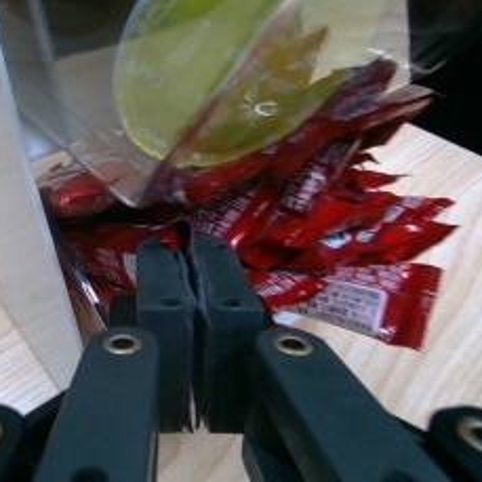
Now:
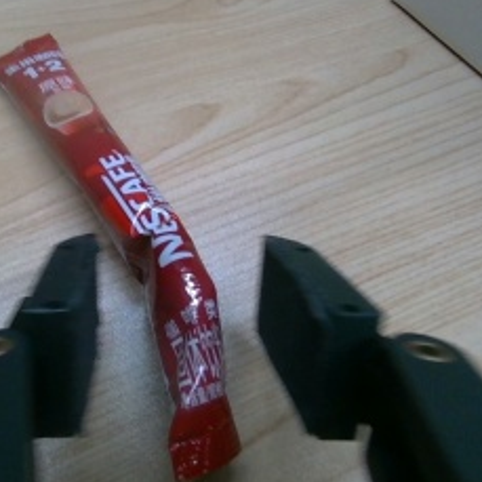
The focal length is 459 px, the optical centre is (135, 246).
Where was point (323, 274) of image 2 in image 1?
on the gripper
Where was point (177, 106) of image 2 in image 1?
out of view
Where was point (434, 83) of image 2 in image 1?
out of view
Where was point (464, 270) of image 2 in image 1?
out of view
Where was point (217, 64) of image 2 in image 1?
out of view
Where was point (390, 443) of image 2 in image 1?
on the gripper
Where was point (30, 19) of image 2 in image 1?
out of view
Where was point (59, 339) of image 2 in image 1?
on the gripper
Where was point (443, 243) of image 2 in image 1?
out of view
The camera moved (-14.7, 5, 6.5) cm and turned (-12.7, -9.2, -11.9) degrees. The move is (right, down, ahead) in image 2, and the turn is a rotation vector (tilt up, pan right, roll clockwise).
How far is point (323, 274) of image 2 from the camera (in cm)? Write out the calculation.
Same point in image 1: it moves with the camera, so can't triangulate
Estimated depth ≈ 8.0 cm
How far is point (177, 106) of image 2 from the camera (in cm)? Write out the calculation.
Same point in image 1: out of view, so can't triangulate
Estimated depth ≈ 15.5 cm
